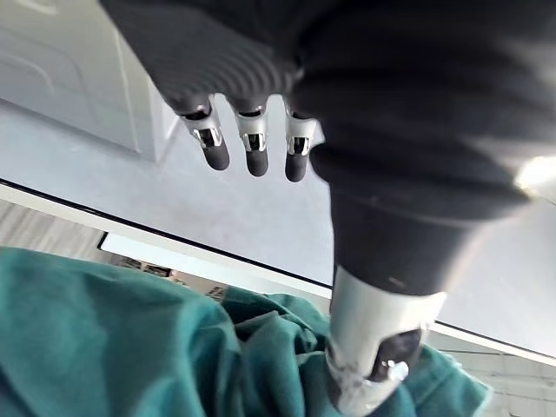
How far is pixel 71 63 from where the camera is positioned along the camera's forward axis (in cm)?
30.2

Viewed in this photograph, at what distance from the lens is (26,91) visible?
14.29 inches

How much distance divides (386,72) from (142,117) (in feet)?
1.362

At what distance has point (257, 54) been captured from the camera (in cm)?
6.3

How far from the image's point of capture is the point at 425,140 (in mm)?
49

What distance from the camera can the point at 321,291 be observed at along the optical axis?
1.752 feet

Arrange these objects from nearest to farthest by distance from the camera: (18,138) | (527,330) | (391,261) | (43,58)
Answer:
(391,261) < (43,58) < (18,138) < (527,330)

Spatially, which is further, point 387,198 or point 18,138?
point 18,138

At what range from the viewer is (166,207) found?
17.52 inches

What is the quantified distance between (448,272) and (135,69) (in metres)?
0.358

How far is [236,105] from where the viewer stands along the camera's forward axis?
0.504 ft

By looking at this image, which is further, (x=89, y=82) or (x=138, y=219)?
(x=138, y=219)

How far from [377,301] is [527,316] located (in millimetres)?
1008

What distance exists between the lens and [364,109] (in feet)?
0.168

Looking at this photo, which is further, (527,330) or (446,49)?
(527,330)

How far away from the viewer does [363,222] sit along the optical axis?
0.210ft

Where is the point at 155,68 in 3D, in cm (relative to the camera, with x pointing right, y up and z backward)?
(-4.0, 4.6, -8.1)

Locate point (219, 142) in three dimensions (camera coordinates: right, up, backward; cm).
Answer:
(-4.4, 5.0, -17.6)

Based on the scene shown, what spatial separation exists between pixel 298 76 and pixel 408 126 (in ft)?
0.093

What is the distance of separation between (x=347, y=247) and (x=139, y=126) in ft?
1.395

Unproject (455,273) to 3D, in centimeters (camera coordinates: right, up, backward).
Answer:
(4.4, -1.4, -6.8)

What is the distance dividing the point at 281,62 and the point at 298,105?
10mm

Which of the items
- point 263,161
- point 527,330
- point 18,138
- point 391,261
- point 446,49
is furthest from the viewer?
point 527,330
